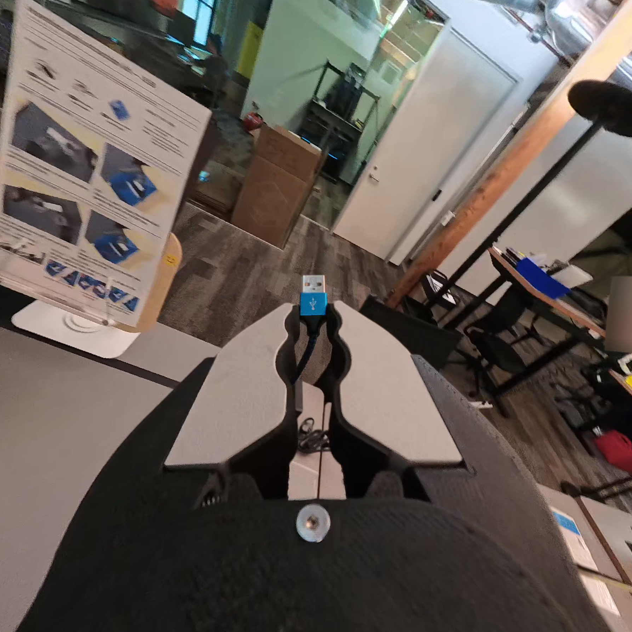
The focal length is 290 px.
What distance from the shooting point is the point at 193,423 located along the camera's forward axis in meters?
0.072

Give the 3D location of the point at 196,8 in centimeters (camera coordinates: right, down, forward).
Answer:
(-201.8, -517.4, 498.8)

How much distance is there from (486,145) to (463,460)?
4.470 m

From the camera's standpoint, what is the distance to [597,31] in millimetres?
2071

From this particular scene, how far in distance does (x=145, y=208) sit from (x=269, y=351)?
55.9cm

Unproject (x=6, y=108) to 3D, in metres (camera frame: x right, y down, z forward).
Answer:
(-0.491, -0.327, 0.465)

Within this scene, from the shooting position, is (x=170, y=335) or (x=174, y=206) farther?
(x=170, y=335)

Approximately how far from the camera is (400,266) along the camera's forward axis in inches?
182.37

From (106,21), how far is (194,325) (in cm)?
351.1

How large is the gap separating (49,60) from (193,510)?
27.28 inches

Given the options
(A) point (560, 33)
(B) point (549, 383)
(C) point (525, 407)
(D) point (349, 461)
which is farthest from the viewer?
(B) point (549, 383)

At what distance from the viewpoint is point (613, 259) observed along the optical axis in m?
4.991

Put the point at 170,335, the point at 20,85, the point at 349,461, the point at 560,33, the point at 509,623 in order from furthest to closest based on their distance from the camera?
1. the point at 560,33
2. the point at 170,335
3. the point at 20,85
4. the point at 349,461
5. the point at 509,623

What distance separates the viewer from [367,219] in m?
4.103

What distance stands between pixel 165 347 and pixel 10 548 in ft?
1.436

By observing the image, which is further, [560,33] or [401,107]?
[401,107]

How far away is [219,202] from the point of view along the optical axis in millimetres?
2883

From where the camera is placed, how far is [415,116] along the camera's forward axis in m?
3.372

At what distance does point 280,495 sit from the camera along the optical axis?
2.029ft

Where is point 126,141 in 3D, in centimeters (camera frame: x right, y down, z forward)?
(-31.9, -29.1, 49.0)

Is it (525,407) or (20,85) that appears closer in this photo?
(20,85)

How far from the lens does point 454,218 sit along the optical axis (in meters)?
2.706

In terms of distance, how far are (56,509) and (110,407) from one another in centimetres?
18.7
